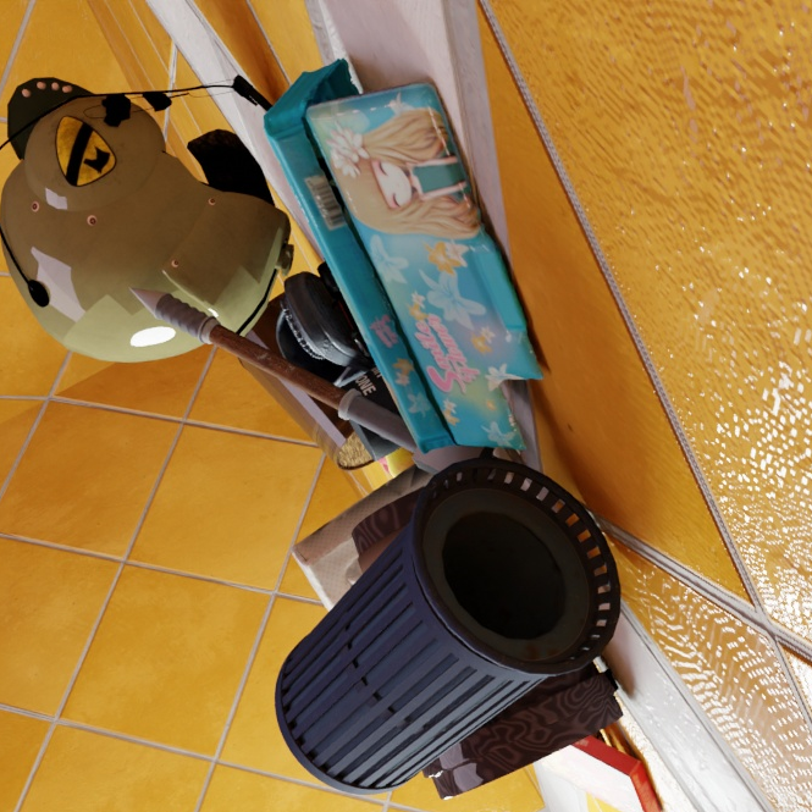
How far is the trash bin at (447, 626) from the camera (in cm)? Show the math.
Edges: (275, 687), (613, 687)
Real size parallel to the image plane ≈ 22.2 cm
Size in pixels = 613 − 275 = 338 px
Focal length ≈ 1120 px
Depth = focal length × real size / size in pixels = 1120 × 22.2 / 338 = 73.6 cm
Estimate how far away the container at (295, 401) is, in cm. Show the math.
Edges: (259, 317), (364, 467)
Real size parallel to the image plane ≈ 19.4 cm
Size in pixels = √((364 − 259)² + (467 − 317)²) = 183 px
Depth = focal length × real size / size in pixels = 1120 × 19.4 / 183 = 118.7 cm
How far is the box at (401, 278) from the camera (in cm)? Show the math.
Edges: (332, 61), (516, 449)
Real size parallel to the image plane ≈ 24.7 cm
Size in pixels = √((516 − 332)² + (449 − 61)²) = 429 px
Depth = focal length × real size / size in pixels = 1120 × 24.7 / 429 = 64.5 cm
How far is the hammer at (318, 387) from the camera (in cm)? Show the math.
Edges: (132, 291), (469, 459)
Real size parallel to the image plane ≈ 28.0 cm
Size in pixels = √((469 − 132)² + (459 − 291)²) = 377 px
Depth = focal length × real size / size in pixels = 1120 × 28.0 / 377 = 83.2 cm
